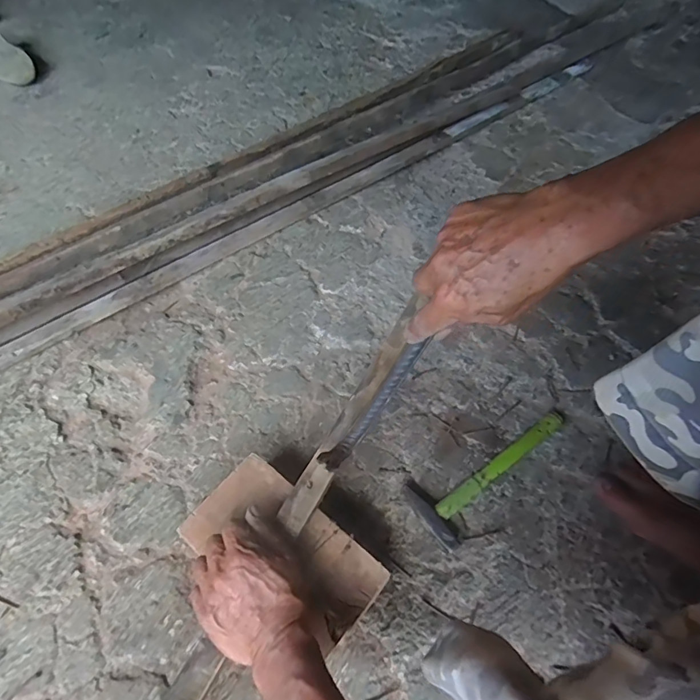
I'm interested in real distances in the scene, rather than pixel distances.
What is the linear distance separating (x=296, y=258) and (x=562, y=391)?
0.477 meters

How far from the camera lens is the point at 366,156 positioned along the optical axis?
881 mm

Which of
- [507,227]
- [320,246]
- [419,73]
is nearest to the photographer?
[507,227]

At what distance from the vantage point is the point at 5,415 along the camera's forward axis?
0.643 meters

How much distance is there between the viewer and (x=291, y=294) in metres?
0.760

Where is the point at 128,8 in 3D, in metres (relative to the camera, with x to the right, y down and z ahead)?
(-0.627, -0.965, 1.297)

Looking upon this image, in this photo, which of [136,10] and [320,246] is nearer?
[320,246]

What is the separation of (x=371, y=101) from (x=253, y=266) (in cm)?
51.5

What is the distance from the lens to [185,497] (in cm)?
58.0

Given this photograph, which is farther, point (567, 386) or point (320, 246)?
point (320, 246)

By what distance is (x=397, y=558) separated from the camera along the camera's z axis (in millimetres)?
541

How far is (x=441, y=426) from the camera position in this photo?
2.078 feet

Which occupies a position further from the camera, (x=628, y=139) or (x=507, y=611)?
(x=628, y=139)

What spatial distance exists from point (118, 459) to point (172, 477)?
0.270 feet

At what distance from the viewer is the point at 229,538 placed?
446 millimetres

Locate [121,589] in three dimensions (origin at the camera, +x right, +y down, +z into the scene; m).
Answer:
(-0.260, 0.273, 0.522)

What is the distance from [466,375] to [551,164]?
54.4 centimetres

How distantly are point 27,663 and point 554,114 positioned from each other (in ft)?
4.290

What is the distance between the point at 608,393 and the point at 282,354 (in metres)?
0.449

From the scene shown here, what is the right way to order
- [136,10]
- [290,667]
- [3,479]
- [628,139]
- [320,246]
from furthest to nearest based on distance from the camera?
[136,10], [628,139], [320,246], [3,479], [290,667]

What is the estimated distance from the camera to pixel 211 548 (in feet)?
1.471

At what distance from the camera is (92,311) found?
715 mm

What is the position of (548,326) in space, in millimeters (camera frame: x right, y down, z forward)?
(312, -36, 718)
